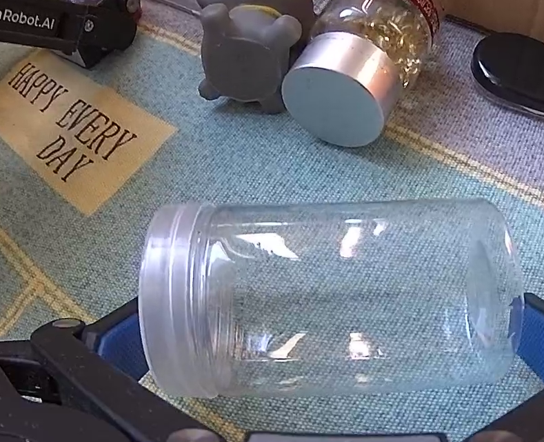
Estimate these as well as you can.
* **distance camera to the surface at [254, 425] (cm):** 14
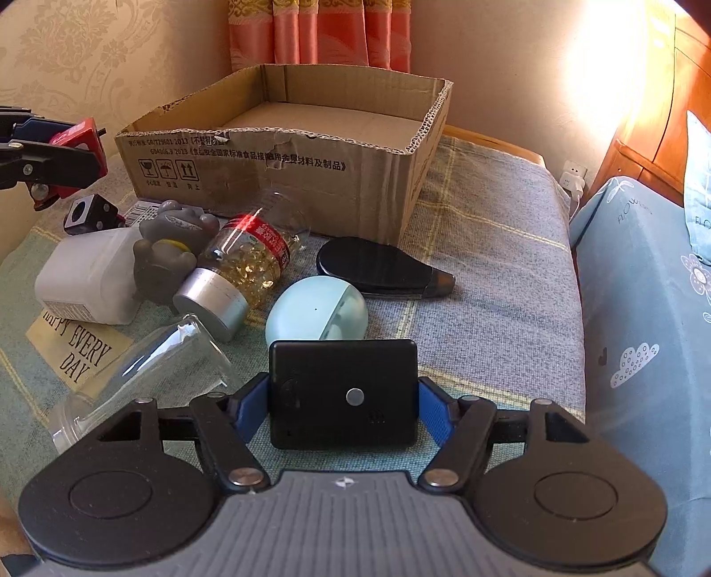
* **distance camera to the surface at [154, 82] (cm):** 37
